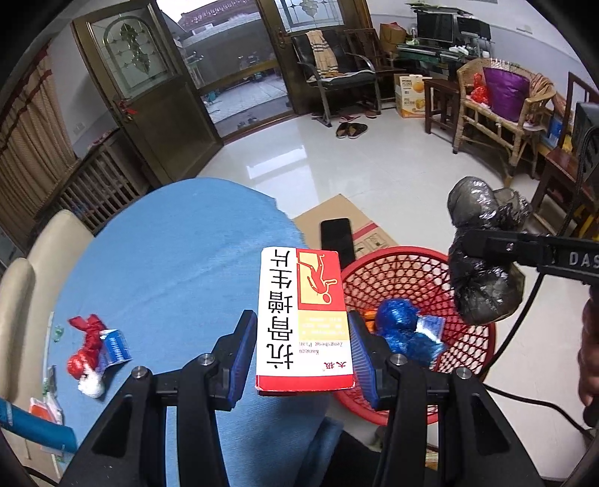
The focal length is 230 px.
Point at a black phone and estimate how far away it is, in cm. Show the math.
Position in the image: (337, 239)
Endpoints: (320, 247), (353, 242)
Span in pixels = √((353 − 320)² + (247 − 242)²) = 33 px
Actual span ≈ 7.3 cm
Depth = focal length × actual span / span in pixels = 230 × 7.3 / 33 = 50.9 cm
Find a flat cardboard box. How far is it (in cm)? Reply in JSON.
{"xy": [349, 214], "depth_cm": 55.3}
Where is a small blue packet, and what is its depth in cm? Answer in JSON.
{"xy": [116, 347], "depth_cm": 25.6}
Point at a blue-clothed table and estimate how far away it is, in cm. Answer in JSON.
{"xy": [180, 262], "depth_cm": 35.0}
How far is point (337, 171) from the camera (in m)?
1.407
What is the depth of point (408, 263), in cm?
32.1
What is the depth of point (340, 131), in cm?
166.3
